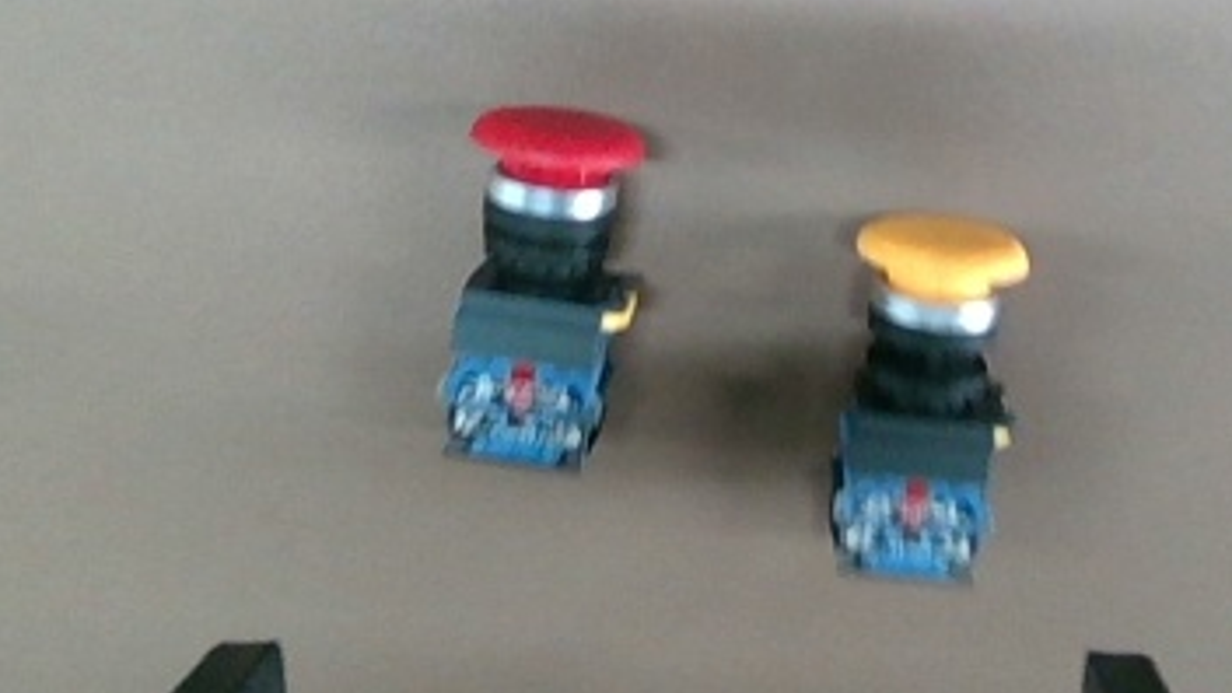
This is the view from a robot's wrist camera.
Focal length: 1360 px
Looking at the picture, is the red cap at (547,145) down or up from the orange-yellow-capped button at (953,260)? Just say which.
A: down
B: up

B: up

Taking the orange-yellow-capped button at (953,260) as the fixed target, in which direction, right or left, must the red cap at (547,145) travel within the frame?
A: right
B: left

A: right

